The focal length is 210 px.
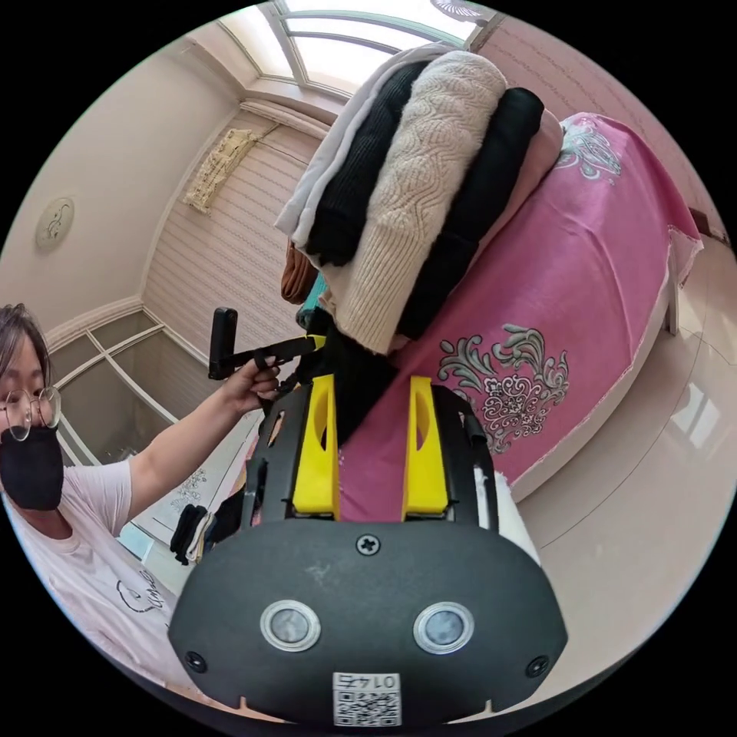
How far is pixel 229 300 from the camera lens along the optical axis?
6.442 feet

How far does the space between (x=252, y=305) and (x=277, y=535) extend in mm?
2450

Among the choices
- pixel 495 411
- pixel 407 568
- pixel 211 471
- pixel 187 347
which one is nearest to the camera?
pixel 407 568

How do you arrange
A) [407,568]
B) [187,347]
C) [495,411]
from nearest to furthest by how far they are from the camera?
[407,568]
[495,411]
[187,347]

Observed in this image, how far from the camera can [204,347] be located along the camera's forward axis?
2157 mm

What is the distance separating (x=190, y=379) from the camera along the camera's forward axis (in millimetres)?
2011

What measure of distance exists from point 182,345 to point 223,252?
123.2 centimetres

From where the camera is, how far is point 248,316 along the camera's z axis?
81.10 inches

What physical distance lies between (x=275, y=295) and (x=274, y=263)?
12.63 inches

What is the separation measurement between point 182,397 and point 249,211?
2.060 meters

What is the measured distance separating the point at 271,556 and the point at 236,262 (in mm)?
2536

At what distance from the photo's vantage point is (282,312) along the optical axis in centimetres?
206.7

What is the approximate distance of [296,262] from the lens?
44.1 cm

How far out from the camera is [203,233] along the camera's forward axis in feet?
5.241

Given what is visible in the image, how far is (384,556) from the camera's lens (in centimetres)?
4.1

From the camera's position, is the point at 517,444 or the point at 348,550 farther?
the point at 517,444

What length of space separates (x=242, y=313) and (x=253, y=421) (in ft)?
3.759

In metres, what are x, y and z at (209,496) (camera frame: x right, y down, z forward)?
(-1.191, 0.880, 1.181)

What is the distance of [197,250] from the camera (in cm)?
167.0

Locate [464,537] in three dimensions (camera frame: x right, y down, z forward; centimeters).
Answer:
(2.4, 4.2, 4.4)

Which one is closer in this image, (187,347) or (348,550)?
(348,550)

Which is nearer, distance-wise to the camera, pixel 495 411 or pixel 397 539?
pixel 397 539

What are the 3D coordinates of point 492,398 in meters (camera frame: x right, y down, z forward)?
(0.115, 0.020, 0.184)
